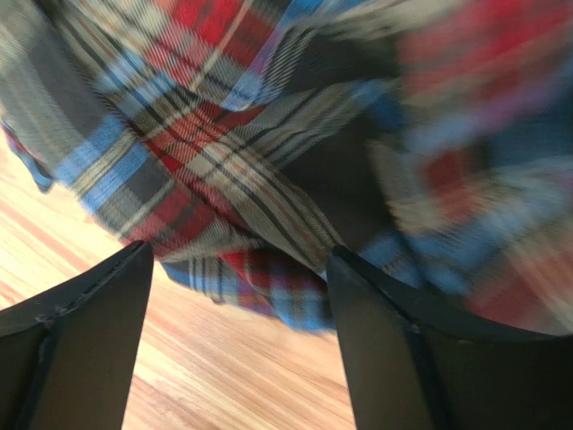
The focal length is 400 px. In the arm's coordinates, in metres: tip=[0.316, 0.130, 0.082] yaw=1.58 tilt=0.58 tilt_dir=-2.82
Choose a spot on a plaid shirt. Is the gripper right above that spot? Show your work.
Plaid shirt: pixel (267, 124)
Spot straight below the gripper: (254, 218)
Gap right in the image ≈ 0.003 m
Gap up in the image ≈ 0.041 m
Image right, in the arm's axes = (cos(yaw), sin(yaw)) = (cos(1.58), sin(1.58)) = (-0.009, 1.000)
Image up, in the arm's axes = (-sin(yaw), cos(yaw)) = (-1.000, -0.009)
Move = gap right × image right + gap up × image up = 0.003 × (-0.009, 1.000) + 0.041 × (-1.000, -0.009) = (-0.041, 0.003) m
Target = tip + move = (0.316, 0.130) + (-0.041, 0.003) = (0.275, 0.133) m
Distance to move = √((-0.041)² + 0.003²) = 0.041 m
Lined up (within 0.02 m)? 0.041 ≥ 0.02, so no
